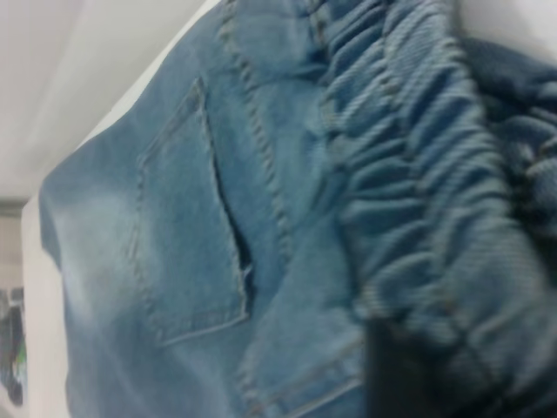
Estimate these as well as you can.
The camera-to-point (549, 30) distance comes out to 17 cm.
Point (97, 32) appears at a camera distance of 44 cm.
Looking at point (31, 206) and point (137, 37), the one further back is point (31, 206).
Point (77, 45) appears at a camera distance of 46 cm.
